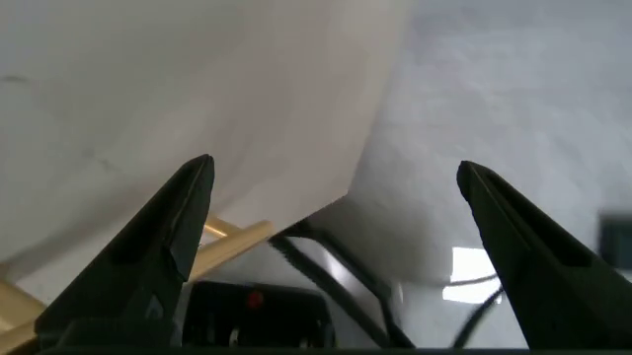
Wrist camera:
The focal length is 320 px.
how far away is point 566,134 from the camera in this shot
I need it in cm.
60.6

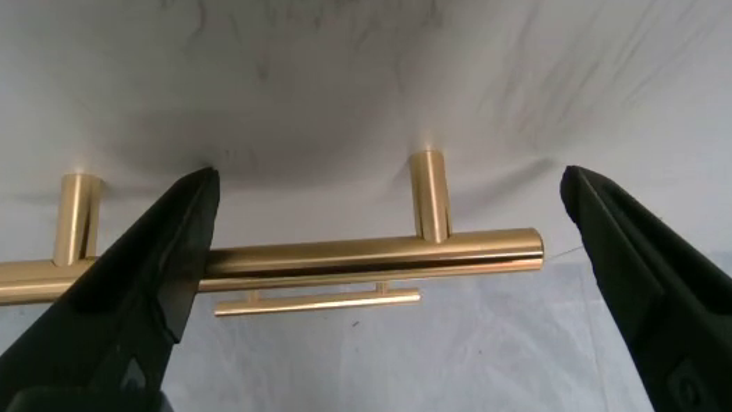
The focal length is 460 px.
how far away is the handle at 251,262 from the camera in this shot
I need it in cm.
13.1

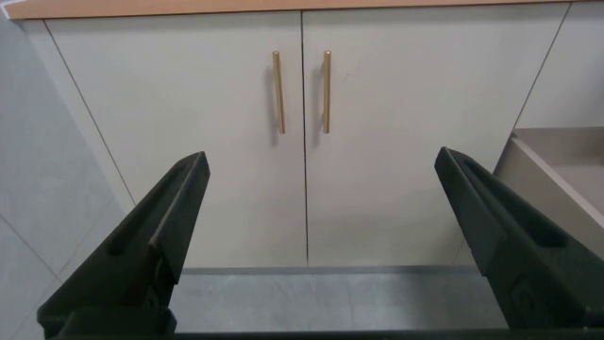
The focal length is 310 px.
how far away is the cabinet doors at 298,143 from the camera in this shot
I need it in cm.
60.2

